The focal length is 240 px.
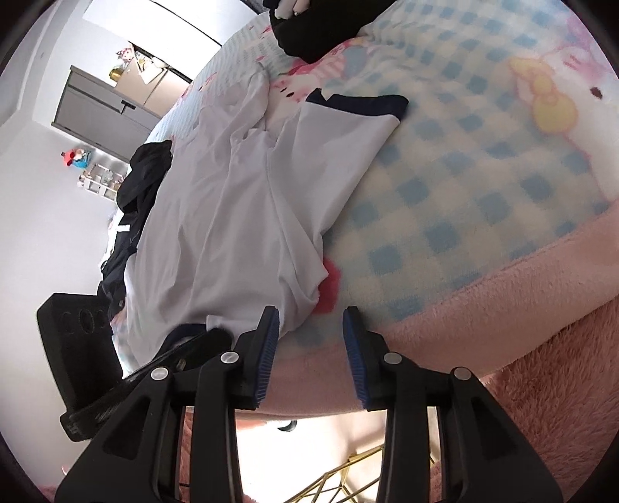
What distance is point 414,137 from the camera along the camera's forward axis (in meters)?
0.115

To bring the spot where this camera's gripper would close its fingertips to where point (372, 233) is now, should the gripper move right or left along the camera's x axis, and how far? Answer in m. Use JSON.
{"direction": "right", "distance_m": 0.033}

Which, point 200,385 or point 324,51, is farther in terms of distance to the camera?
point 324,51

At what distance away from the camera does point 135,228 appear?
18.77 inches

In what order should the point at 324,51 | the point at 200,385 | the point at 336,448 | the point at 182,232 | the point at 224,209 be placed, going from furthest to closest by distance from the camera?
the point at 336,448
the point at 324,51
the point at 182,232
the point at 224,209
the point at 200,385

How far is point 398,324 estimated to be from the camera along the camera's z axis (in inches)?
4.00

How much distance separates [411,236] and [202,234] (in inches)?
6.57

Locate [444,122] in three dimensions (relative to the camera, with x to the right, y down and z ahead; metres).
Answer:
(0.079, -0.075, 0.106)

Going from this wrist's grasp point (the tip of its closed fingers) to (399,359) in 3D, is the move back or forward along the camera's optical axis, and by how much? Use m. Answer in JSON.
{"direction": "back", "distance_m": 0.054}

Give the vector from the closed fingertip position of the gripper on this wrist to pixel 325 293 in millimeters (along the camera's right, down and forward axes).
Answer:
(9, -13, 1)

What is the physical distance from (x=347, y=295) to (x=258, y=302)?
0.063 meters

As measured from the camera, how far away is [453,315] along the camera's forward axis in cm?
8.6

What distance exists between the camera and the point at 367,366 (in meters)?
0.075

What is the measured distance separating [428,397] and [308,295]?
0.084 metres

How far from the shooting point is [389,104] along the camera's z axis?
0.395 feet

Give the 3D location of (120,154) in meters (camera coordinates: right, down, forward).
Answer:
(-2.381, -1.240, 2.114)

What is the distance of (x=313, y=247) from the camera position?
13.4 centimetres

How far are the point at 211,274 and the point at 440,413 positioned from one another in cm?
17.5

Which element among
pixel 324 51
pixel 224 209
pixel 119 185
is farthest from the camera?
pixel 119 185

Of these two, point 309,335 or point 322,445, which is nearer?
point 309,335

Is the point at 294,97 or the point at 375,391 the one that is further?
the point at 294,97

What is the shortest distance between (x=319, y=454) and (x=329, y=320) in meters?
0.743

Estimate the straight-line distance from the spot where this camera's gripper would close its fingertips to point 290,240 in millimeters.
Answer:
46

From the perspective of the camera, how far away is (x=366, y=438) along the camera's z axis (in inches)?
19.35

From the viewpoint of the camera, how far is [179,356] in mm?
132

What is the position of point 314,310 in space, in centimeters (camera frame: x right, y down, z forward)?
(0.4, 3.4, 13.4)

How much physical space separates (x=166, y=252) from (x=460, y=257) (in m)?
0.308
